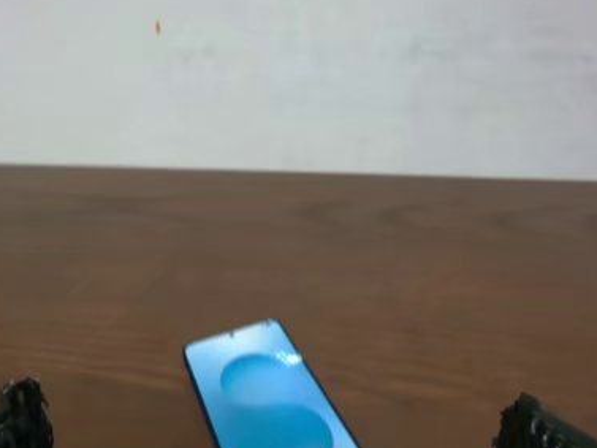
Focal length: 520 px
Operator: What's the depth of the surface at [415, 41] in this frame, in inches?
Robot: I'd estimate 21.6 in.
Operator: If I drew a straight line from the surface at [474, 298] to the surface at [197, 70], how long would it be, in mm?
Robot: Roughly 377 mm in a straight line.
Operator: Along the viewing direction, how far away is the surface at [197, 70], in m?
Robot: 0.576 m.
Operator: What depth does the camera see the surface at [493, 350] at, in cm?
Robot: Maybe 36.8 cm.
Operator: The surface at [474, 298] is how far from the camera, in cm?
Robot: It's 42.1 cm away.
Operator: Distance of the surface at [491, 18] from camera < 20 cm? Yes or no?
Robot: No
